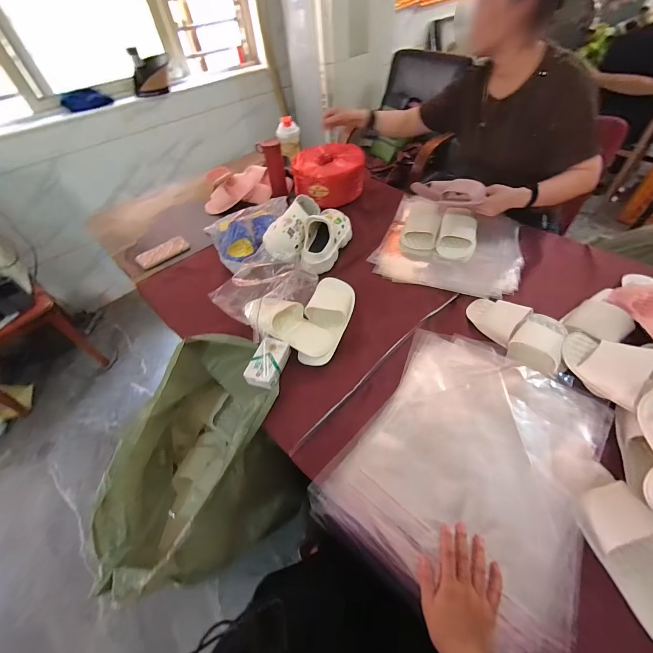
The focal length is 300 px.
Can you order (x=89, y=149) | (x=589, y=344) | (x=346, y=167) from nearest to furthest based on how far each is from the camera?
(x=589, y=344) < (x=346, y=167) < (x=89, y=149)

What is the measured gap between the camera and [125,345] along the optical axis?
1.50 m

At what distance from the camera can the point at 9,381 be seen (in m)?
1.26

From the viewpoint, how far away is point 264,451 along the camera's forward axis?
659 millimetres

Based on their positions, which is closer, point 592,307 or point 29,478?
point 592,307

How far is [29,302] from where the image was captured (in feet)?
3.75

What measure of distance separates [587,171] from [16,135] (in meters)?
1.98

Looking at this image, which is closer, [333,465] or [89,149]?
[333,465]

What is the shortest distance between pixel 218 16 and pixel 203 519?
2.21 meters

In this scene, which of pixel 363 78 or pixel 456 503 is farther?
pixel 363 78

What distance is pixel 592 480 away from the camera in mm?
466

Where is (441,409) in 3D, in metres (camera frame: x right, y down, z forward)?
(0.220, 0.159, 0.570)

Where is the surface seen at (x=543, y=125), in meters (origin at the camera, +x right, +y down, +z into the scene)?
(0.593, -0.551, 0.814)

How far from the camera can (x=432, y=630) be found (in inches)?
15.42

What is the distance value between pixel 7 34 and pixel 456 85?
1.63 m

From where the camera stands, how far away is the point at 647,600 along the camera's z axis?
15.62 inches

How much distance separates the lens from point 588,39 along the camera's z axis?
1.61 meters

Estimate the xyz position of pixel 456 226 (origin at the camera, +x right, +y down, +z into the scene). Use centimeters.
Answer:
(37.6, -28.9, 85.8)

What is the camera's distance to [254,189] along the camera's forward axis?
114.2 centimetres

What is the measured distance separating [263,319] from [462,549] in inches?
21.34

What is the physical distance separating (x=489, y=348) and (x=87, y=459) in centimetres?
146.5

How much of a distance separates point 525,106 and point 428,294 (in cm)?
59.9

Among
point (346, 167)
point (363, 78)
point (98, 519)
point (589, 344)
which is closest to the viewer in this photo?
point (98, 519)
